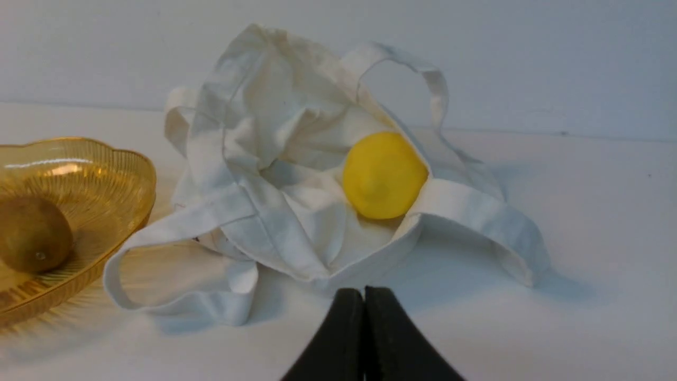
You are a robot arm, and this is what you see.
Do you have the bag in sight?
Yes.
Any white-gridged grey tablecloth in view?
No.
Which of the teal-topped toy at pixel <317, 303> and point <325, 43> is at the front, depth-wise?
Teal-topped toy not visible.
